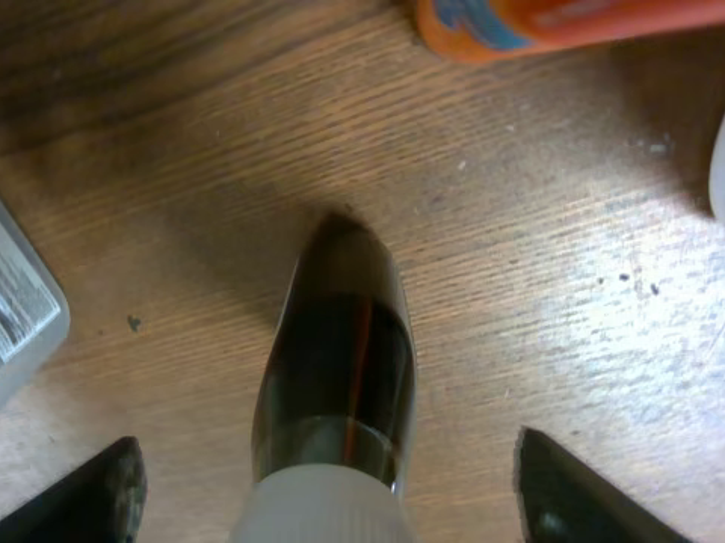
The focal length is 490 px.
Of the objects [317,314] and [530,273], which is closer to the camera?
[317,314]

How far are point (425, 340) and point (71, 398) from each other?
0.461 ft

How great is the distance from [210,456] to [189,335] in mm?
58

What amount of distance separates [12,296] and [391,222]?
0.118 meters

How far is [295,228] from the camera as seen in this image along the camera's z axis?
0.157 metres

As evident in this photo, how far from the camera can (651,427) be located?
0.191 m

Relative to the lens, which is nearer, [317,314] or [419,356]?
[317,314]

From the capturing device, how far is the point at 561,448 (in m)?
0.083

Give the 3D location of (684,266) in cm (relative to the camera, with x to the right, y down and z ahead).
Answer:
(10.1, -0.2, 16.4)

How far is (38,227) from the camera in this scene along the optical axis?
0.509ft

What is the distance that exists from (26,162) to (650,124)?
0.618 ft

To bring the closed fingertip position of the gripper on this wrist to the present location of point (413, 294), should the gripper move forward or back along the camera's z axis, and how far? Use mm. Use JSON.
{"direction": "forward", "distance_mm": 73}

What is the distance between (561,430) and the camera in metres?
0.191

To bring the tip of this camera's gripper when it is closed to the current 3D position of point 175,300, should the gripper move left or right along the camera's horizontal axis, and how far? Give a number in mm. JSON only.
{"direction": "left", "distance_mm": 56}

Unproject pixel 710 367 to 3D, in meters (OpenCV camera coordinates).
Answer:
(0.119, 0.033, 0.180)

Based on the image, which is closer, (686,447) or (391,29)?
(391,29)

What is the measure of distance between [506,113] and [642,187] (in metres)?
0.048

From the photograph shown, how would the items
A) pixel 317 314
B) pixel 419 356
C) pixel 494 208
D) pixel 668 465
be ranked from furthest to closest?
pixel 668 465
pixel 419 356
pixel 494 208
pixel 317 314

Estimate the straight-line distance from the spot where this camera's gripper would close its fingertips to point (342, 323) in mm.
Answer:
29

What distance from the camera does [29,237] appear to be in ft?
0.514

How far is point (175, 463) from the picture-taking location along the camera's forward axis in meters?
0.199

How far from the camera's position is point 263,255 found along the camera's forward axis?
0.527 feet

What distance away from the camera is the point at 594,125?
146mm

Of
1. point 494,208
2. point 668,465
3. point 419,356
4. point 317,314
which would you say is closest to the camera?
point 317,314

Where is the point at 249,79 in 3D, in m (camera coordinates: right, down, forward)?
(-0.032, -0.055, 0.138)

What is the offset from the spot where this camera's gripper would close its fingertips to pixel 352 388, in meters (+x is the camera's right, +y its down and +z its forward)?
(0.007, -0.011, 0.004)

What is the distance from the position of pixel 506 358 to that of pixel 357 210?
7.6cm
